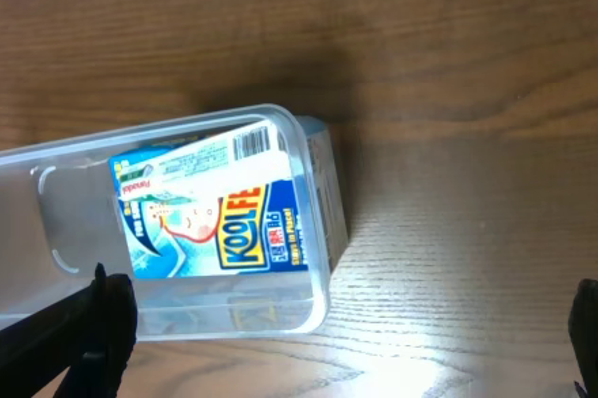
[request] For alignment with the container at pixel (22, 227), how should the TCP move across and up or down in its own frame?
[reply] Left by 11.9 in; down by 6.2 in.
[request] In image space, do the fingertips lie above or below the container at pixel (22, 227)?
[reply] Below.
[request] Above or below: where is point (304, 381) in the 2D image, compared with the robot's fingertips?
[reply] Below.
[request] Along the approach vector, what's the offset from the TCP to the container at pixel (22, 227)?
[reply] 10.2 in.
